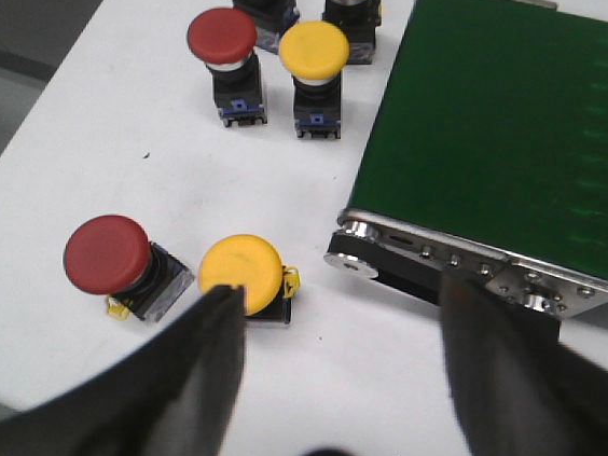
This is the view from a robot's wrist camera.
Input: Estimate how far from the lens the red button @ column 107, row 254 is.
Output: About 24.3 centimeters
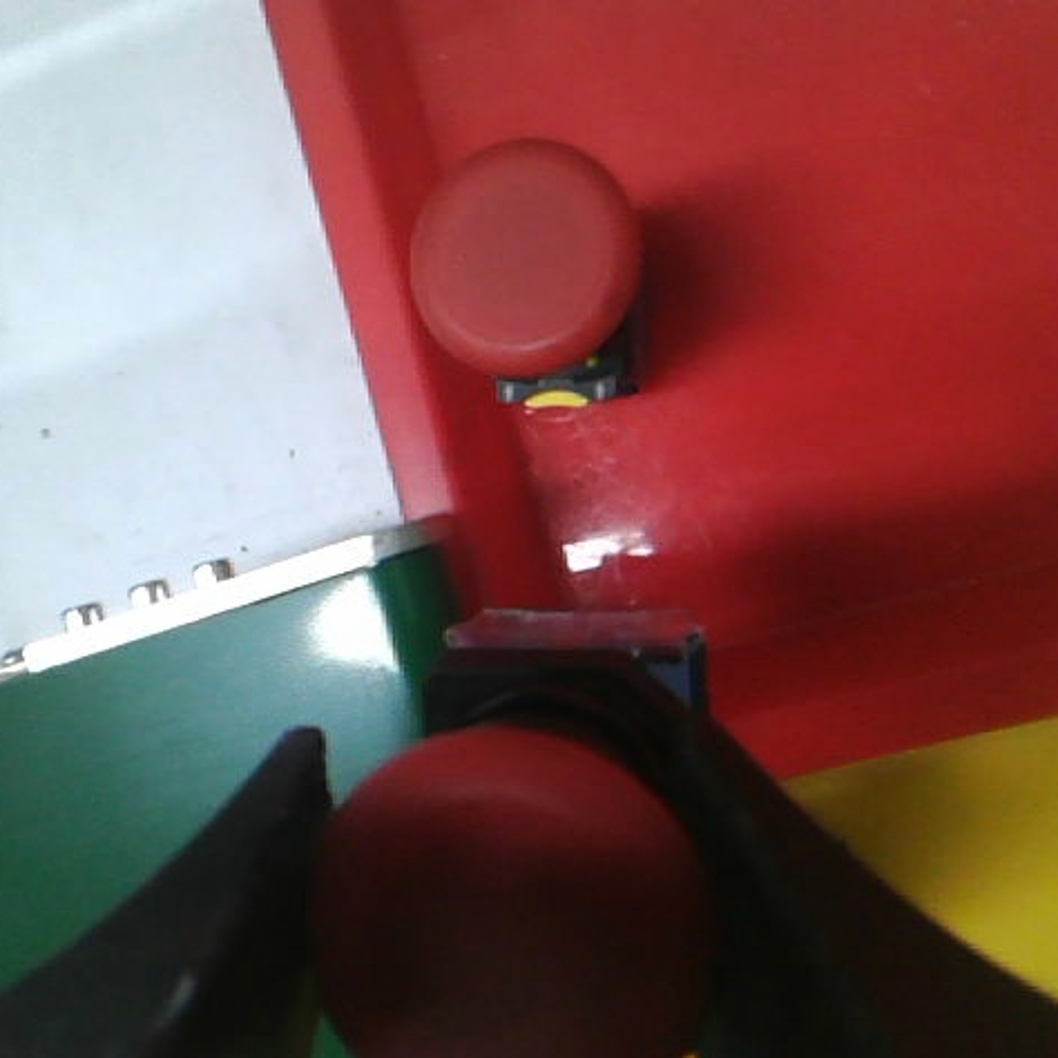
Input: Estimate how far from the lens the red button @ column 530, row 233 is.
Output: About 17.8 centimeters
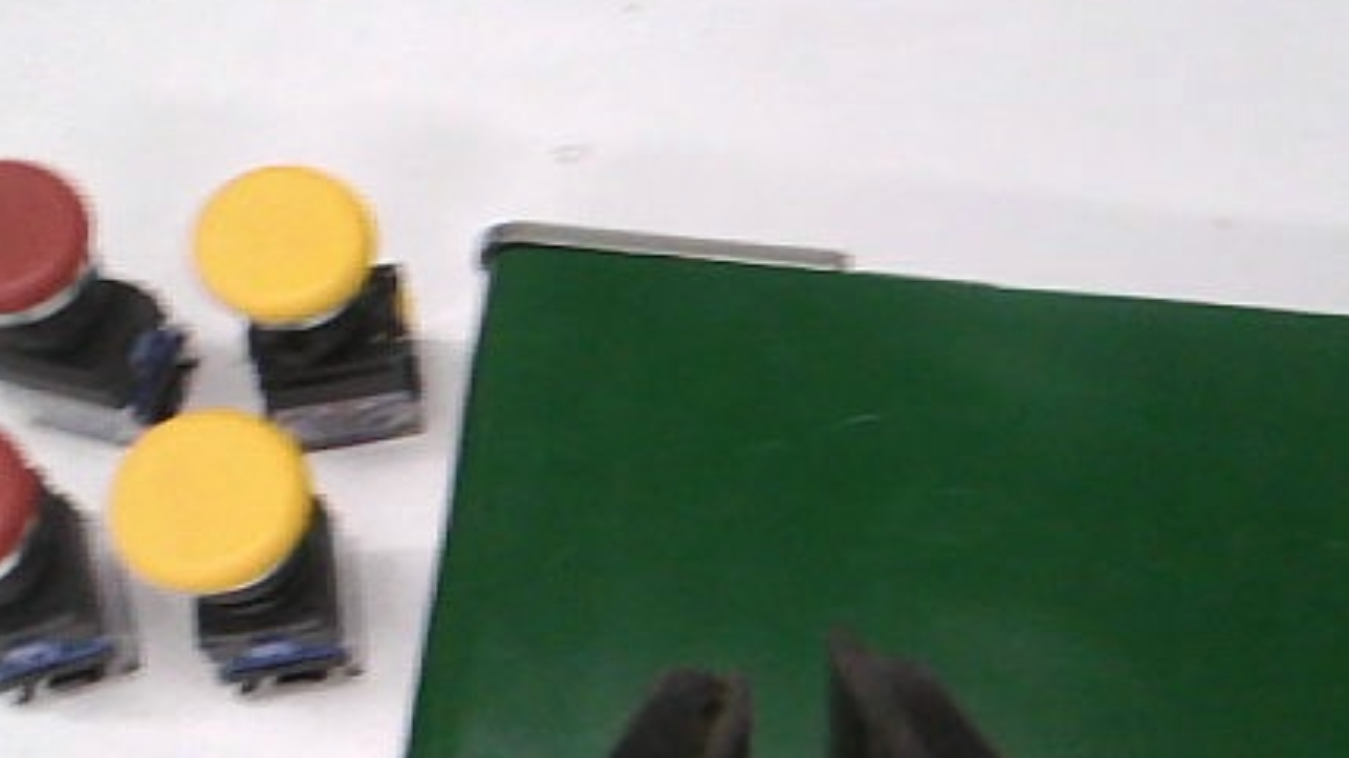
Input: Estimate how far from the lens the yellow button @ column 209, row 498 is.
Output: About 29.4 centimeters
